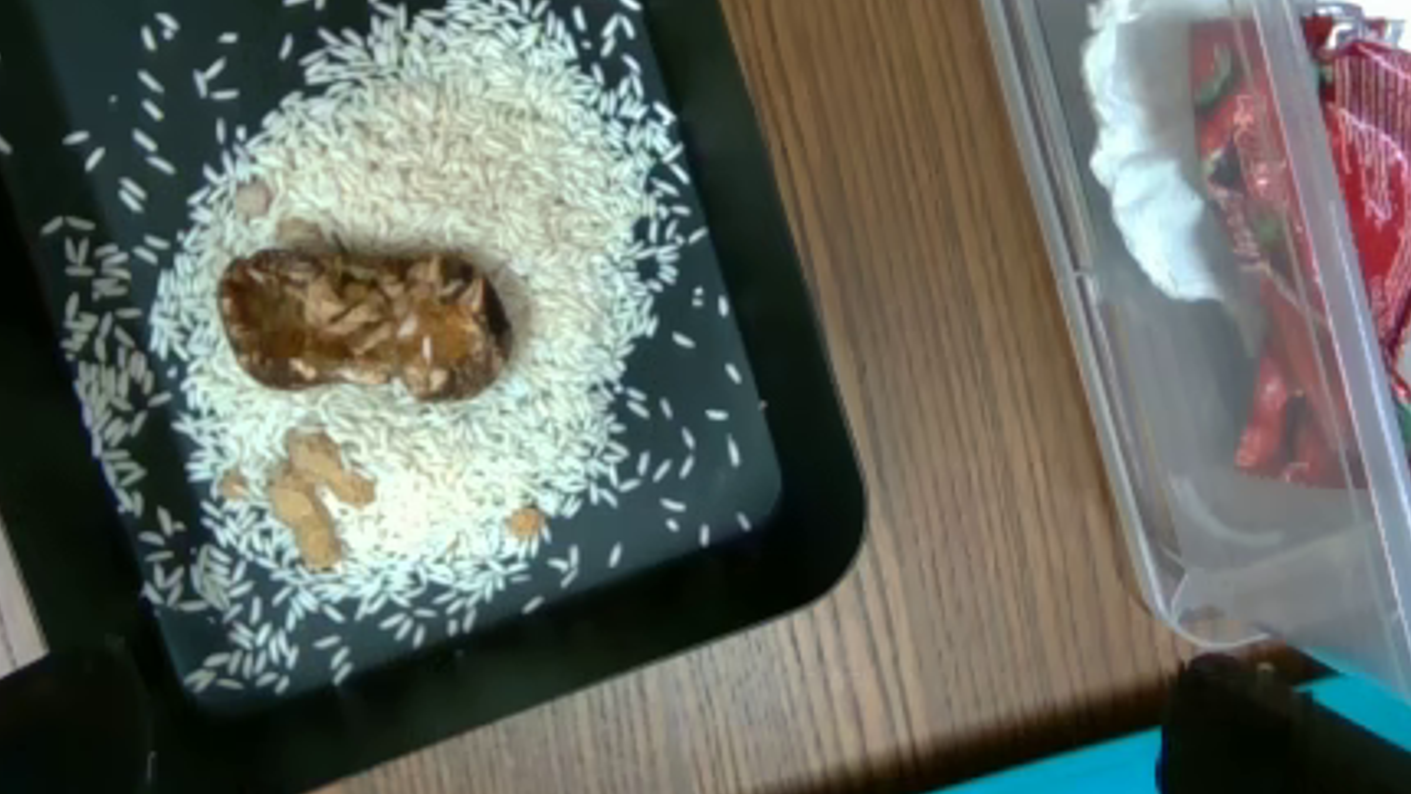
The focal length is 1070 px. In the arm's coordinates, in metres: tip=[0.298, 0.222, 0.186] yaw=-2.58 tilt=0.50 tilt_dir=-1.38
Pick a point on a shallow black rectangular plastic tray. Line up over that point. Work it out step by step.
Shallow black rectangular plastic tray: pixel (251, 749)
Going straight down, the gripper lands at: (511, 453)
Gap right in the image ≈ -0.065 m
Gap up in the image ≈ -0.073 m
Image right, in the arm's axes = (cos(yaw), sin(yaw)) = (cos(-2.58), sin(-2.58)) = (-0.846, -0.533)
Image up, in the arm's axes = (-sin(yaw), cos(yaw)) = (0.533, -0.846)
Move = gap right · image right + gap up · image up = -0.065 · (-0.846, -0.533) + (-0.073) · (0.533, -0.846) = (0.016, 0.096) m
New position = tip + move = (0.298, 0.222) + (0.016, 0.096) = (0.314, 0.318) m
Distance to move = √(0.016² + 0.096²) = 0.097 m
Lined up before the move (within 0.02 m)? 0.097 ≥ 0.02, so no
